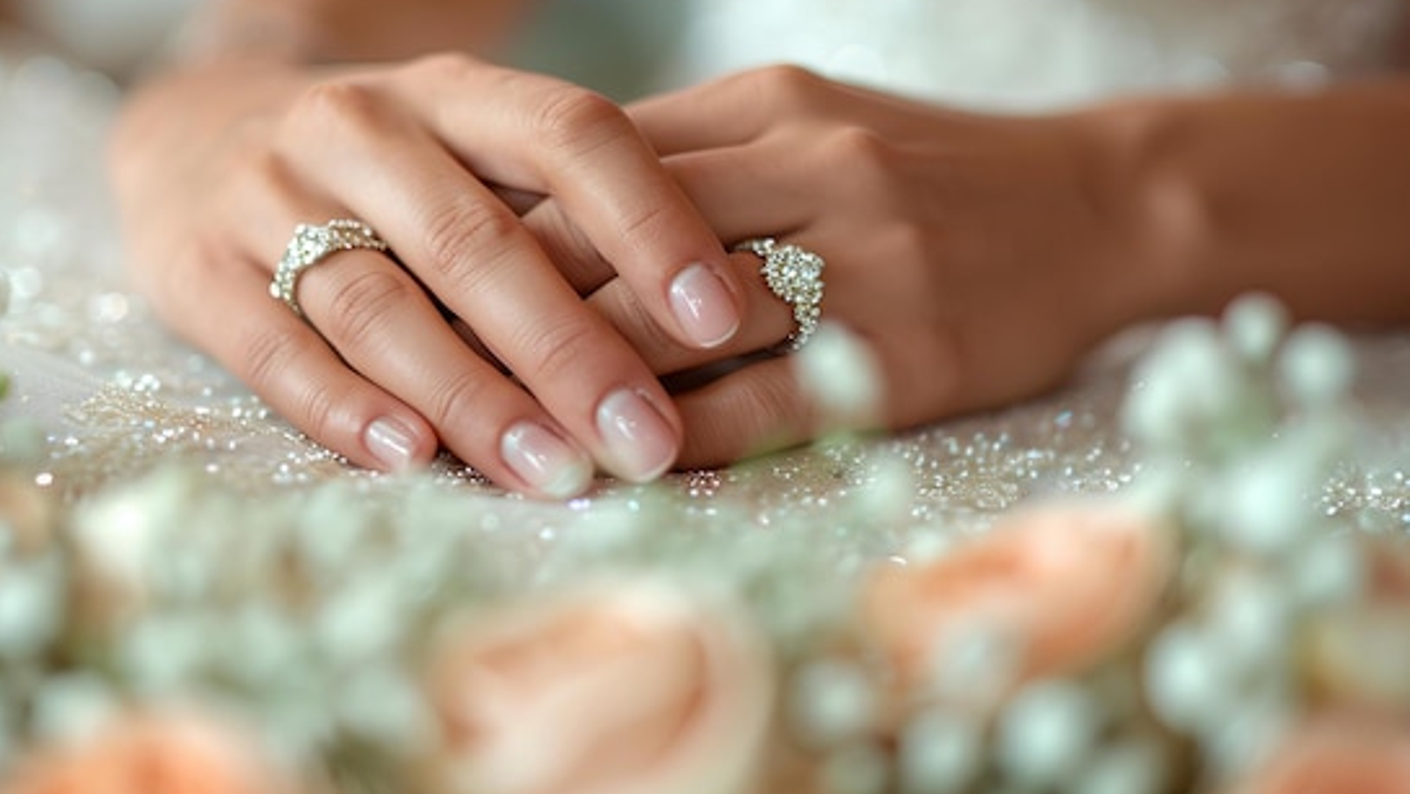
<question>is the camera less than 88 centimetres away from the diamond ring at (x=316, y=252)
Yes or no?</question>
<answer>Yes</answer>
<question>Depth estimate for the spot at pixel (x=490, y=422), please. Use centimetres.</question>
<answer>Close to 59.0 centimetres.</answer>
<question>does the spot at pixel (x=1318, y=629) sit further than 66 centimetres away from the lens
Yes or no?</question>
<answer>No</answer>
